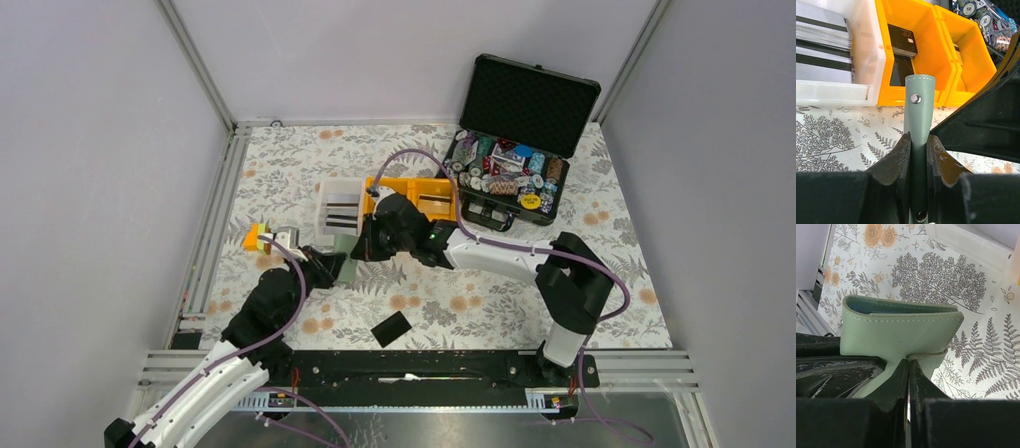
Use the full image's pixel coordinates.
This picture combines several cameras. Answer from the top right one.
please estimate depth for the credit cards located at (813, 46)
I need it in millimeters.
283 mm.

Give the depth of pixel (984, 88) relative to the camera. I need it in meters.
Roughly 0.158 m.

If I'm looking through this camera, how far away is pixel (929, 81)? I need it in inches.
Somewhere near 5.0 in.

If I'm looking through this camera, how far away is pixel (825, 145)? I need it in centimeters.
The camera is 25.1 cm from pixel (825, 145).

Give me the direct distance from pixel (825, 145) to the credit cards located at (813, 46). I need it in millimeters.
About 136 mm apart.

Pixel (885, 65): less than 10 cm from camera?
no

